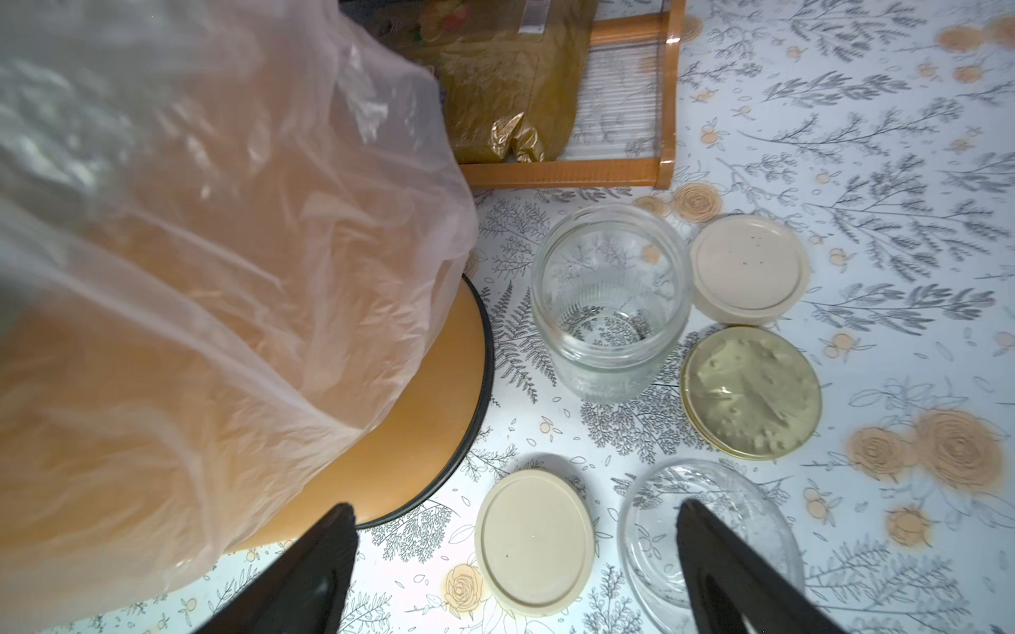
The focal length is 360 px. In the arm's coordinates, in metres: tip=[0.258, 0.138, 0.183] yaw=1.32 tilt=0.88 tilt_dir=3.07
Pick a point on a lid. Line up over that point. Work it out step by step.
Lid: pixel (533, 524)
Where the gripper would land: (564, 496)
Offset right in the picture ≈ -0.022 m
Offset up in the picture ≈ -0.016 m
Picture right, in the arm's axes = (cos(yaw), sin(yaw)) = (cos(1.32), sin(1.32)) = (0.248, 0.969)
Picture up, in the arm's axes = (-sin(yaw), cos(yaw)) = (-0.969, 0.248)
Move = offset right * picture right + offset up * picture up = -0.022 * (0.248, 0.969) + (-0.016) * (-0.969, 0.248) = (0.010, -0.025) m
New position = tip + move = (0.258, 0.138) + (0.010, -0.025) = (0.268, 0.113) m
Distance to move = sqrt(0.010^2 + (-0.025)^2) = 0.027 m
Already lined up (within 0.02 m)? 0.027 >= 0.02, so no
